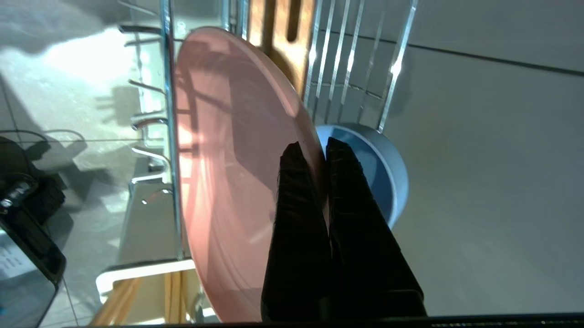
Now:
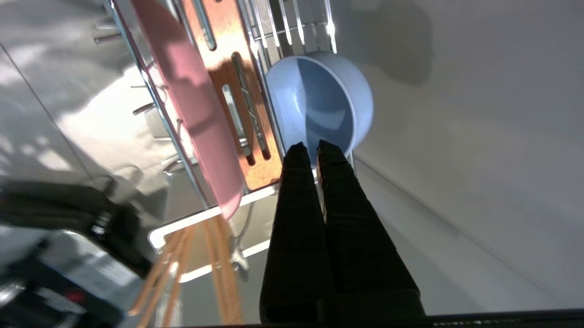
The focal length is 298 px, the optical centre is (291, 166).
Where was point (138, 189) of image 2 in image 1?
[74, 161]
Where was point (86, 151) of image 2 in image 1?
[23, 100]
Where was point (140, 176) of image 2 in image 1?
[81, 147]
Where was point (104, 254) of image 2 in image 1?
[2, 233]
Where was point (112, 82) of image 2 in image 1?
[89, 34]
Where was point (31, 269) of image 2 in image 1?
out of view
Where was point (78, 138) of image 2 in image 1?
[16, 82]
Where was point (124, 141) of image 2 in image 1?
[78, 104]
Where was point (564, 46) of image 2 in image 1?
out of view
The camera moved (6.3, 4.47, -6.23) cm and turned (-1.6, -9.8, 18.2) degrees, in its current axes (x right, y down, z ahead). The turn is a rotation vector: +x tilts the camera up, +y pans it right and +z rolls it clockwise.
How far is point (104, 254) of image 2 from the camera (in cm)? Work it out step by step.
In image 1: (2, 233)
Lens distortion: small
With the camera's turn undone = (2, 233) rotated by (1.6, 9.8, -18.2) degrees = (117, 285)
Shift in y = 285 - 254 = 31 px
Pixels from centre = 285 - 166 = 119 px
Depth = (focal length * move down - pixels from centre * move ahead) / shift = (298 * 4.47 - 119 * (-6.23)) / 31 = (1332.06 - (-741.37)) / 31 = 2073.43 / 31 = 66.9 cm
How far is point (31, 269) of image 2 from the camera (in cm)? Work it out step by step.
In image 1: out of view, so can't triangulate
Depth by eye ≈ 64.1 cm
